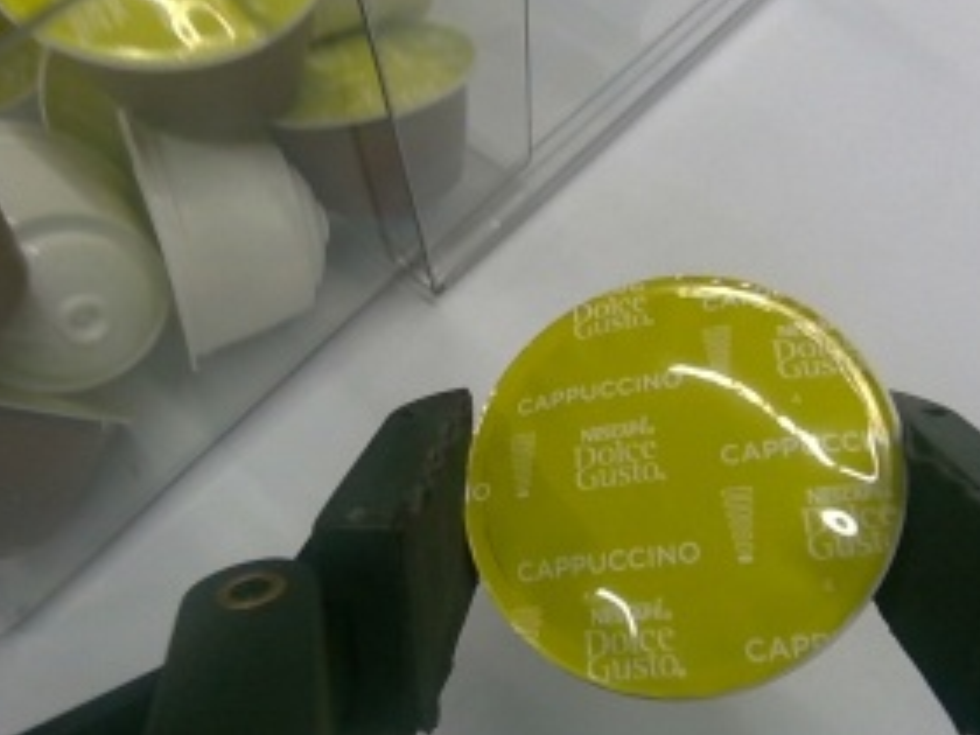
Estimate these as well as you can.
**Question:** Not the length, the width: how wide is the yellow-lidded cappuccino capsule? No need to be exact.
**Answer:** 4 centimetres

